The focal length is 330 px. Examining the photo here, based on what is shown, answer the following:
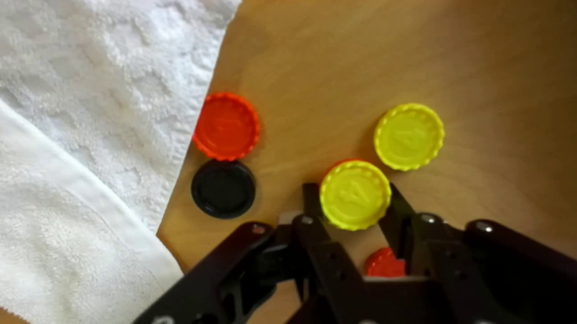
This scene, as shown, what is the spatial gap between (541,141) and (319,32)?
0.390 ft

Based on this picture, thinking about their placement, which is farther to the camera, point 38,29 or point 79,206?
point 79,206

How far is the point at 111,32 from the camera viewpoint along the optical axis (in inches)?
4.52

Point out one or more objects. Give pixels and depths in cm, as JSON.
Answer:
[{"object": "round yellow plastic disc", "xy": [355, 196], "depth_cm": 14.8}, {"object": "red plastic disc", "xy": [336, 164], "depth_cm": 15.5}]

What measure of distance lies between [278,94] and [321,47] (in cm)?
2.7

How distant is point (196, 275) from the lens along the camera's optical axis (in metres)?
0.096

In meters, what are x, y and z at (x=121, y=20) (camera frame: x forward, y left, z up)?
(0.113, 0.058, 0.049)

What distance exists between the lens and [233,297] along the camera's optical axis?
0.319 ft

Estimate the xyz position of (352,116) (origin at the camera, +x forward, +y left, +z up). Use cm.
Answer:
(15.4, -2.9, 2.2)

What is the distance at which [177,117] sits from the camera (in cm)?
13.7

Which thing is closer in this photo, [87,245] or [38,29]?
[38,29]

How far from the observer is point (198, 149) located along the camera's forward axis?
153 millimetres

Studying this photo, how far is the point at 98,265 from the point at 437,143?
17.7cm

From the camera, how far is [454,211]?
17.5 cm

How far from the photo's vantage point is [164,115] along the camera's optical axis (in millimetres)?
135

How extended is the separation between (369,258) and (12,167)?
0.576 ft

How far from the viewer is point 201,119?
0.149m

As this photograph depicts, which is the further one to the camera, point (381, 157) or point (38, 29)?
point (381, 157)
